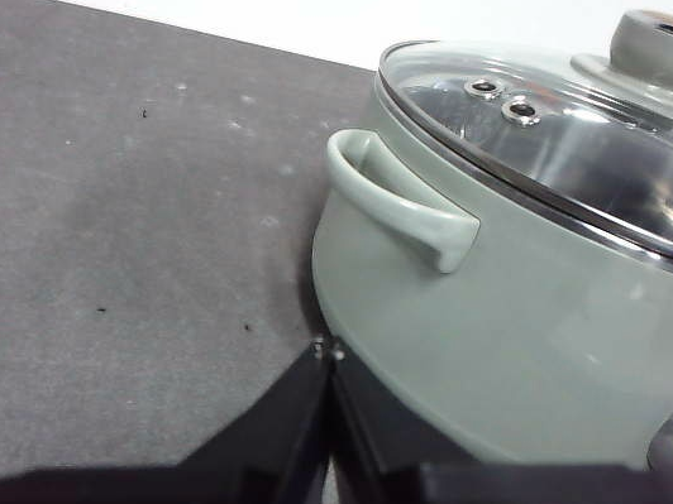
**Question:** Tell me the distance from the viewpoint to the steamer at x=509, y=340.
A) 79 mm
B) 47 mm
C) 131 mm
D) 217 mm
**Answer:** D)

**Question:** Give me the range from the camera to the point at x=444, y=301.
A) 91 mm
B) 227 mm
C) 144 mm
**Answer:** B)

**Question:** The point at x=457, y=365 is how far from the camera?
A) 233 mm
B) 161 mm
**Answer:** A)

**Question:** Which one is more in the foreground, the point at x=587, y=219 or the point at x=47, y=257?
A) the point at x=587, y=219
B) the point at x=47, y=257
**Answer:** A)

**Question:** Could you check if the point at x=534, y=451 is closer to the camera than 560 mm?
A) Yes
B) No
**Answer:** A)

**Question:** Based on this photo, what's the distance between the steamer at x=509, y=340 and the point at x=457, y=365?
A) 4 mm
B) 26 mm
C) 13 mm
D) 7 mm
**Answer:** B)

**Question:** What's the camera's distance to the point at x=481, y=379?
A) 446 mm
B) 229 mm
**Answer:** B)

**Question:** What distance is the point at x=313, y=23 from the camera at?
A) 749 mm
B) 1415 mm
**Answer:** A)

